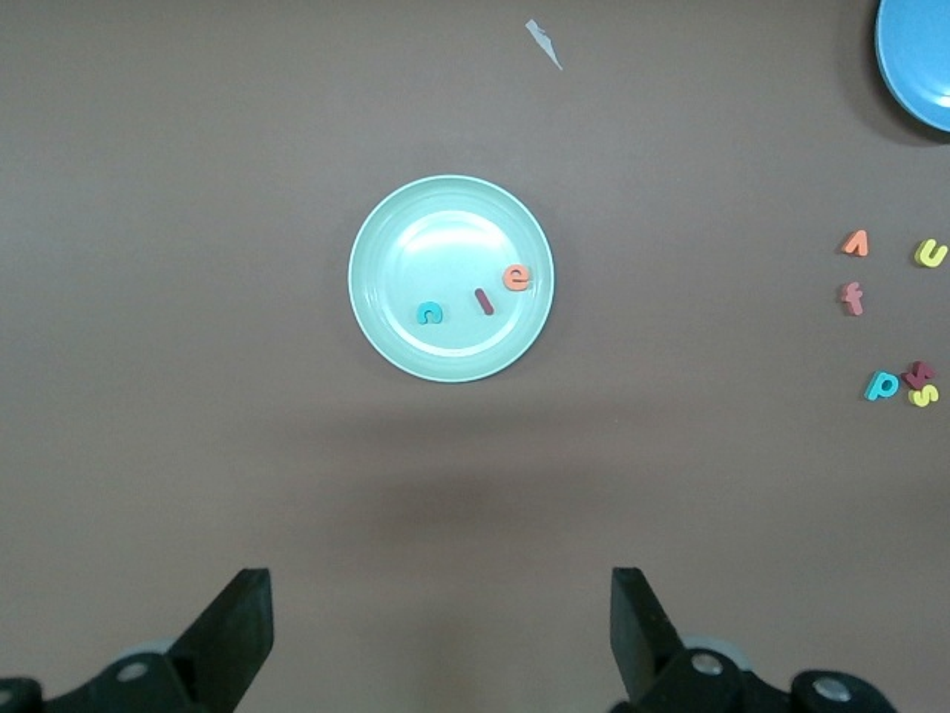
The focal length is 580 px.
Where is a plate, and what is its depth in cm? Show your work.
Position in the image: (434, 300)
Endpoints: (349, 278), (554, 278)
Size in pixels = 554 − 349 = 205 px
Real size ≈ 19.7 cm
Distance from the camera = focal length × real size ÷ size in pixels = 580 × 19.7 ÷ 205 = 55.7 cm
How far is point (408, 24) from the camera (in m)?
0.543
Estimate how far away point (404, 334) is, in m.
0.577
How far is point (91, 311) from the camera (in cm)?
58.2
